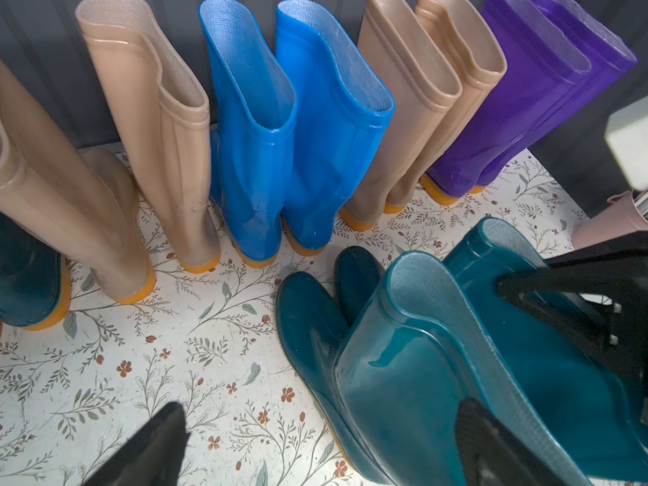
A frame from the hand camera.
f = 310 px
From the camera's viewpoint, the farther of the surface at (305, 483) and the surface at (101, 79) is the surface at (305, 483).
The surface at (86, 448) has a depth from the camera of 332 mm.
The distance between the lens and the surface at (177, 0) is 423 mm.
